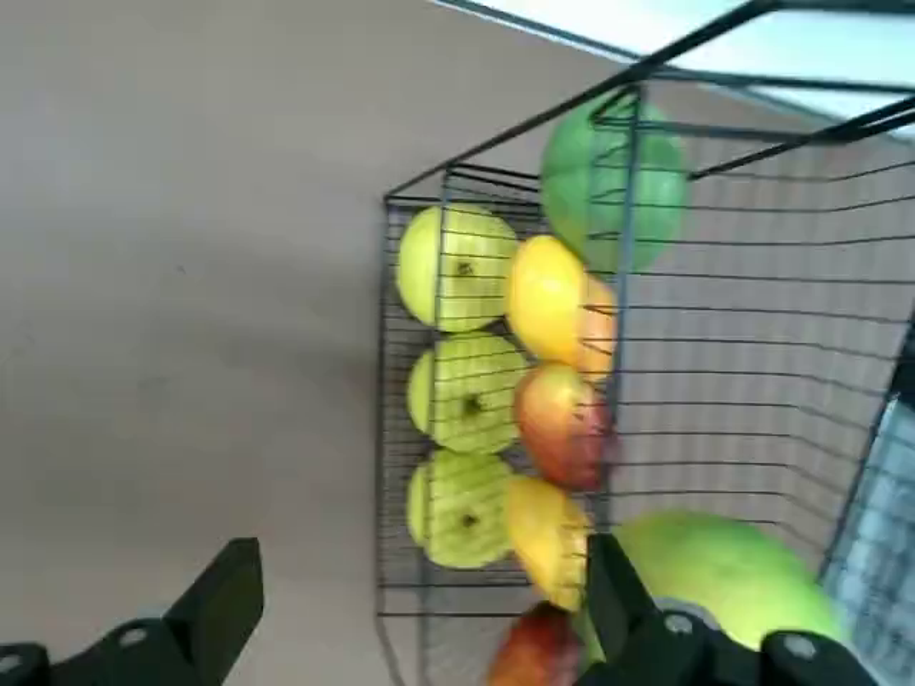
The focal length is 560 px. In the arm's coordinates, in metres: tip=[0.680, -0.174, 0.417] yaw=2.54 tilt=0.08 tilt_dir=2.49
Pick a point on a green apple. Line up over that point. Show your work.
Green apple: pixel (481, 243)
Spot straight below the gripper: (421, 362)
Error right in the picture ≈ 0.047 m
Error up in the picture ≈ 0.101 m
Picture right, in the arm's axes = (cos(yaw), sin(yaw)) = (cos(2.54), sin(2.54)) = (-0.824, 0.566)
Picture up, in the arm's axes = (-sin(yaw), cos(yaw)) = (-0.566, -0.824)
Move = error right × picture right + error up × picture up = 0.047 × (-0.824, 0.566) + 0.101 × (-0.566, -0.824) = (-0.096, -0.057) m
Goal = tip + move = (0.680, -0.174) + (-0.096, -0.057) = (0.584, -0.231) m
Length of the move = √((-0.096)² + (-0.057)²) = 0.112 m
Already lined up (within 0.02 m)? 0.112 ≥ 0.02, so no
